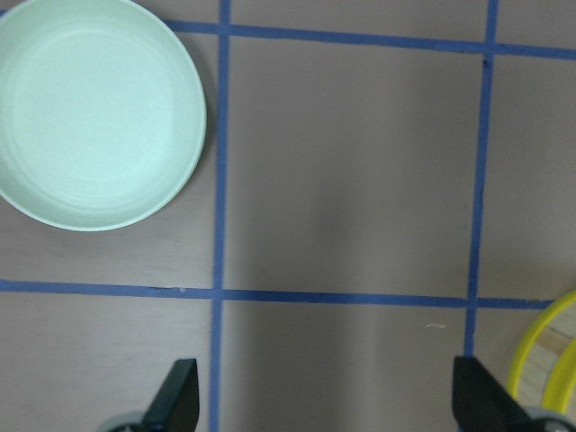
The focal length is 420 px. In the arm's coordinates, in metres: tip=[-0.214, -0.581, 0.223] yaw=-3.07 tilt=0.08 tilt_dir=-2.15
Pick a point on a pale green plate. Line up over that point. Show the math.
Pale green plate: at (103, 105)
Spot straight below the gripper: (292, 268)
Offset right in the picture ≈ -0.167 m
Offset up in the picture ≈ 0.149 m
Picture right, in the arm's axes = (cos(yaw), sin(yaw)) = (cos(-3.07), sin(-3.07)) = (-0.997, -0.072)
Picture up, in the arm's axes = (-sin(yaw), cos(yaw)) = (0.072, -0.997)
Move = offset right · picture right + offset up · picture up = -0.167 · (-0.997, -0.072) + 0.149 · (0.072, -0.997) = (0.177, -0.137) m
New position = tip + move = (-0.214, -0.581) + (0.177, -0.137) = (-0.037, -0.718) m
Distance to move = √(0.177² + (-0.137)²) = 0.224 m
Lined up already (within 0.02 m)? 0.224 ≥ 0.02, so no
